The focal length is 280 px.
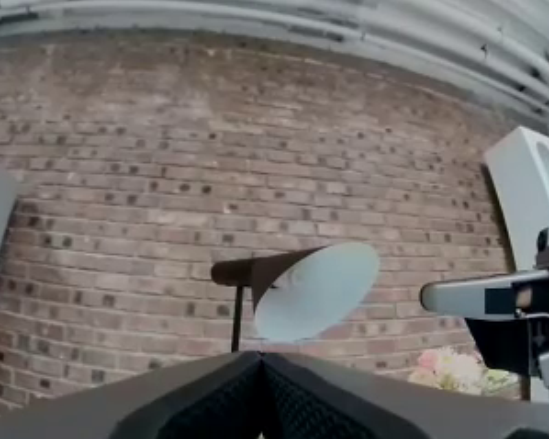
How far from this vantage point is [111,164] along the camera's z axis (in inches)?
36.08

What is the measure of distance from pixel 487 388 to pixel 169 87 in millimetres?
1401

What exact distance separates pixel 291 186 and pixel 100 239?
708mm

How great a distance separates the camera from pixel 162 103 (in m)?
1.062

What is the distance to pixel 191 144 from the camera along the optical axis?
101.9 cm

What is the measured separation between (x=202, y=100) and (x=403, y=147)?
3.143ft

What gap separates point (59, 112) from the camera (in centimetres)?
94.4

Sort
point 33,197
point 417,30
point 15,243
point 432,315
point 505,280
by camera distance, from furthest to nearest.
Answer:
point 417,30, point 432,315, point 33,197, point 15,243, point 505,280

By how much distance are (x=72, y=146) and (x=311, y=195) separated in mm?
962

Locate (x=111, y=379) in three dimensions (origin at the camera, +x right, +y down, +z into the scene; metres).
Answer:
(-0.480, 0.484, 0.681)

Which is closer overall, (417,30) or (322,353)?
(322,353)

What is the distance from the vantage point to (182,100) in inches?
42.96

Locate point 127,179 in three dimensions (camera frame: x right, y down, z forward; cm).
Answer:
(-52.9, -14.6, 91.1)

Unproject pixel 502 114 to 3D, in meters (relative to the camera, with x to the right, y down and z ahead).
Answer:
(1.706, -0.763, 1.677)

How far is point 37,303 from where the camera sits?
0.694 meters

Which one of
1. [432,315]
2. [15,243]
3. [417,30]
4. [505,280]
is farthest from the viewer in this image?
[417,30]

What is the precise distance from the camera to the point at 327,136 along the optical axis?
1.176 meters

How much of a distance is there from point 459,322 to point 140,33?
2051 millimetres

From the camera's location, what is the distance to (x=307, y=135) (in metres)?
1.155

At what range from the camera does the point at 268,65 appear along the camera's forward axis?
4.210 ft

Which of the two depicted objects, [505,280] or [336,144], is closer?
[505,280]

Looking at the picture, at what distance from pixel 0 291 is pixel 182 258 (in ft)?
2.160

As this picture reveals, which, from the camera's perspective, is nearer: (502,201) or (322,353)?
(322,353)
